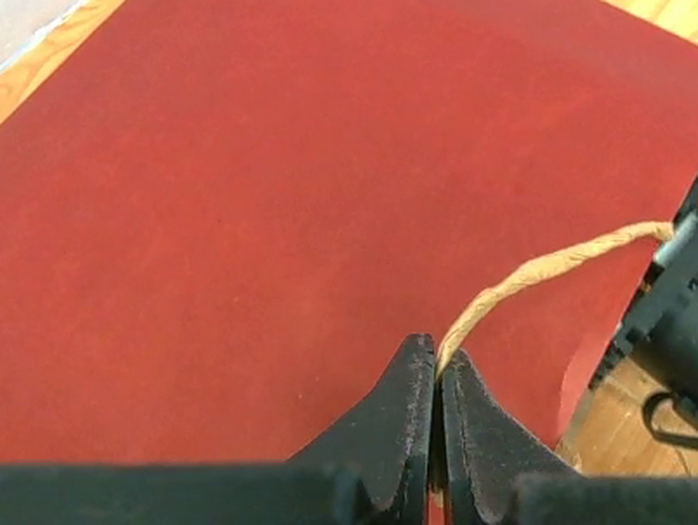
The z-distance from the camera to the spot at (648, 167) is 9.2 inches.
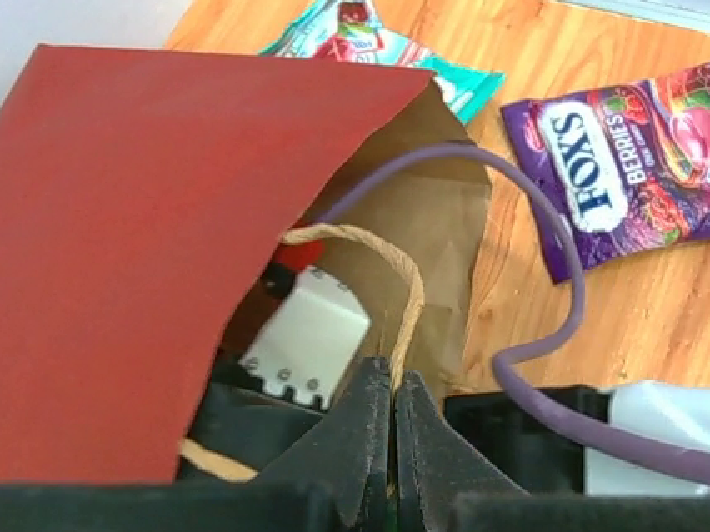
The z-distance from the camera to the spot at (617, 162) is 15.7 inches.
